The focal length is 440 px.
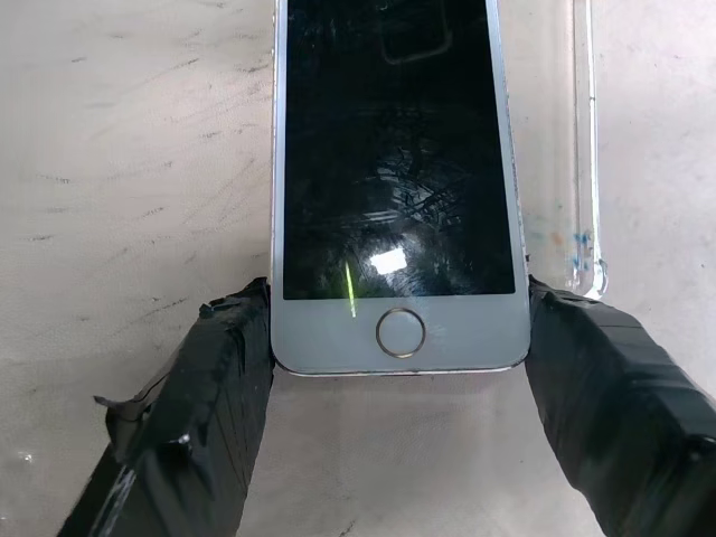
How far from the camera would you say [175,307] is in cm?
9.8

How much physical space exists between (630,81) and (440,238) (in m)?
0.097

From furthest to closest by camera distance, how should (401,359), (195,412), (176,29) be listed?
(176,29) > (401,359) > (195,412)

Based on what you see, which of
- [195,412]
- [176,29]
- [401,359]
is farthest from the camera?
[176,29]

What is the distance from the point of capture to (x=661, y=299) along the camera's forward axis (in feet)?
0.399

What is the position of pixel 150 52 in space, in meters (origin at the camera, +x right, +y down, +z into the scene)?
(-0.050, -0.053, 0.109)

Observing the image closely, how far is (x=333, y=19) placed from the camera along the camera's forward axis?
10.5cm

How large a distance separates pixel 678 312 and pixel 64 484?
0.509 ft

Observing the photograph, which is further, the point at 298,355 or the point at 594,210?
the point at 594,210

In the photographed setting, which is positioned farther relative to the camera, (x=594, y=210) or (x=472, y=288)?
(x=594, y=210)

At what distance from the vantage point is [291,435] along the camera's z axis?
9.5cm

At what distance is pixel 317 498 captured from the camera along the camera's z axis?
0.309 feet

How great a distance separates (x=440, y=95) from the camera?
10.0 cm

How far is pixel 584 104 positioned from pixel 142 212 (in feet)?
0.411

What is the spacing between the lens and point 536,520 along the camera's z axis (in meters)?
0.103

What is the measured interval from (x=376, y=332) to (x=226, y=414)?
0.035m

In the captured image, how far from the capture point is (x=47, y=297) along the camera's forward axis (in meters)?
0.093

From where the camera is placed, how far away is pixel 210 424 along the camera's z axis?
59mm

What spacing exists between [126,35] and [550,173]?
0.115 meters

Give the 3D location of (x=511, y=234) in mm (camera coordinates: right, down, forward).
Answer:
(34, -7, 93)

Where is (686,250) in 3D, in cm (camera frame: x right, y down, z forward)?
(9.7, -0.5, 12.8)

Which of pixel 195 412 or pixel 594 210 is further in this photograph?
pixel 594 210

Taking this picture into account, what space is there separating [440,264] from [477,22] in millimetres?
59
